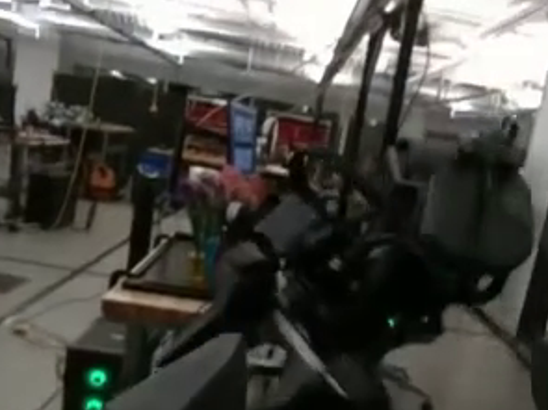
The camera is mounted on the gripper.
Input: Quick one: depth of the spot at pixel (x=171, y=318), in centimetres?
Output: 179 cm
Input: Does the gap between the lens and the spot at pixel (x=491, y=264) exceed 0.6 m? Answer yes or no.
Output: no
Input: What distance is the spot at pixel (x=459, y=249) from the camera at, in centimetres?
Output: 34 cm
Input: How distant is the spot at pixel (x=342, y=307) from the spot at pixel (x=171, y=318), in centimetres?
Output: 148 cm
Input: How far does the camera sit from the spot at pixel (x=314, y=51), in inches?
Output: 227 in
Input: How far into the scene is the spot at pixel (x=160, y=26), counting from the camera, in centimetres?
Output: 571 cm
